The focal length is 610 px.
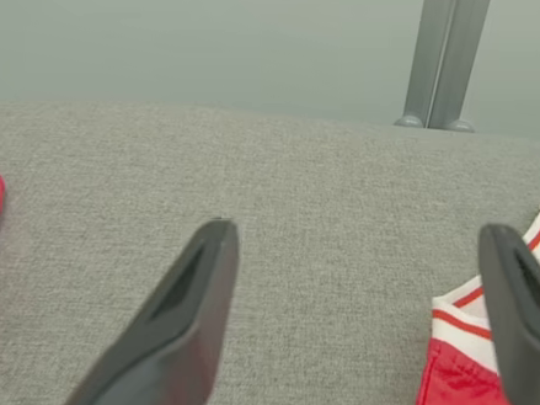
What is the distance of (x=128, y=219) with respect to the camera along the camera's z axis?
0.997 ft

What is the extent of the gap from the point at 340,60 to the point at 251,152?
0.373 meters

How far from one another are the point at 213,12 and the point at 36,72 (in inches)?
8.91

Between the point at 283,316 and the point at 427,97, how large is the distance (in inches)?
21.20

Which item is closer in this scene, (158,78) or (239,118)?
(239,118)

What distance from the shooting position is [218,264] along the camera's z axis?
0.095 m

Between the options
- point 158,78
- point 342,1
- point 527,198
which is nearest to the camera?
point 527,198

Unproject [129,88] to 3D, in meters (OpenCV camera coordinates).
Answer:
(-0.166, -0.138, 0.743)

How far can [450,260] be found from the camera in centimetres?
28.5

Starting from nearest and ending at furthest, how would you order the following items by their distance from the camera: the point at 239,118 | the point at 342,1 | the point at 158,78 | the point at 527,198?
the point at 527,198
the point at 239,118
the point at 342,1
the point at 158,78

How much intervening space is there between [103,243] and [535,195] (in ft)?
0.800

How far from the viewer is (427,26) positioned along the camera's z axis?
0.677 m

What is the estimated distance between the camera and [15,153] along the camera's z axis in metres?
0.360

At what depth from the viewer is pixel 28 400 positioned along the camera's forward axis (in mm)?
216

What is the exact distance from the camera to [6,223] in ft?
0.987

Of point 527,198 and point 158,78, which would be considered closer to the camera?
point 527,198

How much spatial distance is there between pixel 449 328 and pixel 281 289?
0.082 m

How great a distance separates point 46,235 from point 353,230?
147mm

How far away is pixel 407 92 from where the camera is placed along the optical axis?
72.2 centimetres

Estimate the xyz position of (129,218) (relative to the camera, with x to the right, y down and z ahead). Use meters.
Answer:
(-0.069, 0.008, 0.306)

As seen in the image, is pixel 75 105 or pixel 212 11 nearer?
pixel 75 105

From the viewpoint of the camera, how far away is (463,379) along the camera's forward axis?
7.75 inches

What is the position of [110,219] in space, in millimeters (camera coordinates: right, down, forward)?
(-77, 8, 304)
